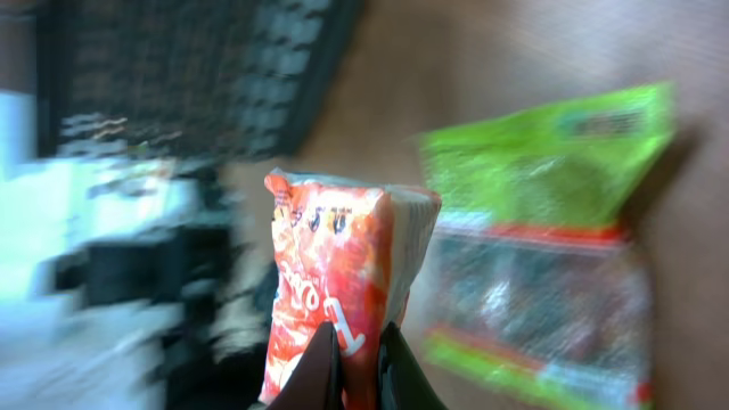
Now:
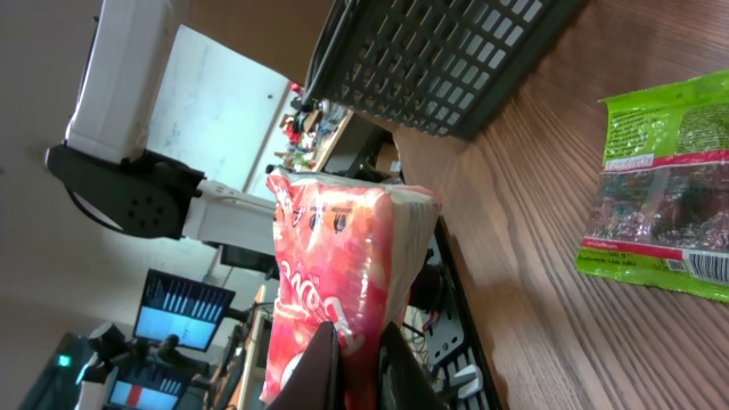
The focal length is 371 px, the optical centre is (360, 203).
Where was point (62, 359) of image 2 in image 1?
out of view
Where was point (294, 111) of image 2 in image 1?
hidden
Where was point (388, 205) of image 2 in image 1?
moved
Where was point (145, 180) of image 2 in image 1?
moved
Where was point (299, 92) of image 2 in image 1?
hidden
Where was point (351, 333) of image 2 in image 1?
moved
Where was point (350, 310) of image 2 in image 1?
moved
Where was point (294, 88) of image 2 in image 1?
hidden
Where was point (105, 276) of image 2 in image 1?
out of view
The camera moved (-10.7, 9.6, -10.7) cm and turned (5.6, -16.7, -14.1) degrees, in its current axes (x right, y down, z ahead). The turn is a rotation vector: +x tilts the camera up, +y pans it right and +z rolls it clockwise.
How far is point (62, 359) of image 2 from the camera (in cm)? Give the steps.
Match in image 1: out of view, so can't triangulate
Estimated depth ≈ 339.7 cm
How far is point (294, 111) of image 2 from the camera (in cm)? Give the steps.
Match in image 1: hidden, so can't triangulate
Estimated depth ≈ 261.0 cm
